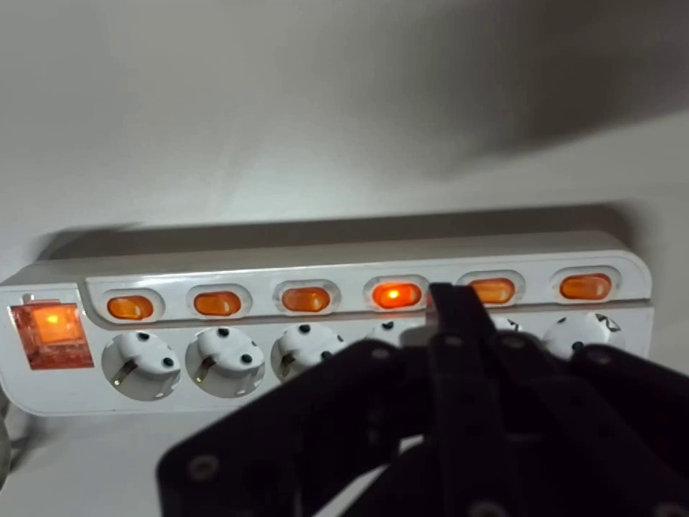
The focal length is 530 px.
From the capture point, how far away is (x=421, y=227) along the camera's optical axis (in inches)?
10.42

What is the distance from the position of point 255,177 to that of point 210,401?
114 millimetres

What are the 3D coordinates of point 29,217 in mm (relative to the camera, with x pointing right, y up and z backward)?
(-161, 21, -276)

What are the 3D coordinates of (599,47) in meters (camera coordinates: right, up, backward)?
(0.112, 0.093, -0.229)

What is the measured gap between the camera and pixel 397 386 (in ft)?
0.394

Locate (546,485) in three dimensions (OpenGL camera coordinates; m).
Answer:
(0.033, -0.037, -0.084)

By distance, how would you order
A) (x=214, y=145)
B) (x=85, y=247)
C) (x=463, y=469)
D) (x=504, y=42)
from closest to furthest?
(x=463, y=469) < (x=504, y=42) < (x=214, y=145) < (x=85, y=247)

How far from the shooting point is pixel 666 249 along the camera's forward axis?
0.855 ft

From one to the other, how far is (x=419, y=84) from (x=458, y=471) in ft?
0.650

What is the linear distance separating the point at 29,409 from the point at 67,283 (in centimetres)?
7.8

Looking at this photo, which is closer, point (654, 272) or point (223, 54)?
point (223, 54)

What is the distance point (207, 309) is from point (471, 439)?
18.4cm

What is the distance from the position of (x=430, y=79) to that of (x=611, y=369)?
6.47 inches

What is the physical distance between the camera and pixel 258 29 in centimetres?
23.6

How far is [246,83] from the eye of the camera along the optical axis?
0.803 ft

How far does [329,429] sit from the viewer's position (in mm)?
103

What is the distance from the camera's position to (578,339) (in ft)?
0.833

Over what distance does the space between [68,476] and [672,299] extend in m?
0.373

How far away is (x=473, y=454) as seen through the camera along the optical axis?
0.081m

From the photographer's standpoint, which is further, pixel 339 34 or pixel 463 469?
pixel 339 34

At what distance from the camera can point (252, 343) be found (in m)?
0.260

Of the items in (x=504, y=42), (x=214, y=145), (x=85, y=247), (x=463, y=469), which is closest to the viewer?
(x=463, y=469)

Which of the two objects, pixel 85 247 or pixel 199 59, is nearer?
pixel 199 59
